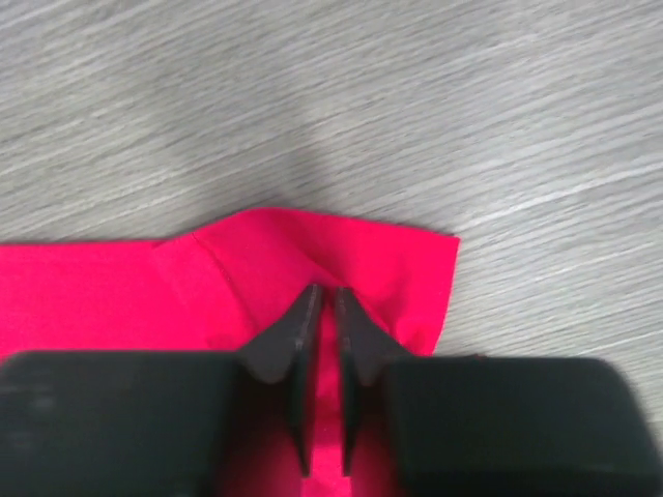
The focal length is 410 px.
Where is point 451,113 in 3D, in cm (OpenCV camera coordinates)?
(4.1, -4.7, 14.0)

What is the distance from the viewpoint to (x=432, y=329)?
6.09 inches

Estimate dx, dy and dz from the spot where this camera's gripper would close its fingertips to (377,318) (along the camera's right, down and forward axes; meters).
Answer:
(0.020, 0.009, 0.005)

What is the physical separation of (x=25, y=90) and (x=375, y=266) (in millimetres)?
142

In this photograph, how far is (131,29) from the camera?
0.14 m

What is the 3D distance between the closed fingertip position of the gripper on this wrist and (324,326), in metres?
0.01

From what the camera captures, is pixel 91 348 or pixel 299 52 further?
pixel 91 348

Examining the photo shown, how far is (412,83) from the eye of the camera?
13.8cm

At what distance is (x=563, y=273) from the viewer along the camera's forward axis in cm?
15.2

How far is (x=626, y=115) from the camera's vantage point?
137mm

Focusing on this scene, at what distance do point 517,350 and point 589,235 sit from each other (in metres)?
0.05

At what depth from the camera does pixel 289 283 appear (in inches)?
5.97

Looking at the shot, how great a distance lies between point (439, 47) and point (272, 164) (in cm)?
6.9

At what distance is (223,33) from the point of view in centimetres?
13.6

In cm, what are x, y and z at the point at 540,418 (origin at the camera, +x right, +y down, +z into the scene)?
(1.6, 1.4, 3.2)

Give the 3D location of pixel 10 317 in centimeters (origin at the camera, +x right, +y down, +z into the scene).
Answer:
(-13.5, 2.9, 16.8)

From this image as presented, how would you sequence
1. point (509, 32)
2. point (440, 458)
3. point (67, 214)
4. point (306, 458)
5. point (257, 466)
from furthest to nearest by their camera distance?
point (67, 214) → point (509, 32) → point (306, 458) → point (257, 466) → point (440, 458)

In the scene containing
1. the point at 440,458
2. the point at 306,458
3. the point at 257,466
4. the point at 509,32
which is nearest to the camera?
the point at 440,458

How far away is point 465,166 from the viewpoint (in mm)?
144

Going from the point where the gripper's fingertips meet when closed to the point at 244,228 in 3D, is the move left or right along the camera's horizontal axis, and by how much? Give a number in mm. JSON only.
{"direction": "left", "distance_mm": 29}

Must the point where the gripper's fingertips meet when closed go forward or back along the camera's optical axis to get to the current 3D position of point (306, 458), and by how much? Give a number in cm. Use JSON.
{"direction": "back", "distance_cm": 4.5}

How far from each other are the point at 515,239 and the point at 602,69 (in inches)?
2.46

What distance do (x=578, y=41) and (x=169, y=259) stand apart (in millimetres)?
162

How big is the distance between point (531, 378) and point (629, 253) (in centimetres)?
14.8

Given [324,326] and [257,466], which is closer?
[257,466]

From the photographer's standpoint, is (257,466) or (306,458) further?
(306,458)

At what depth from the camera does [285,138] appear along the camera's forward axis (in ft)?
0.47
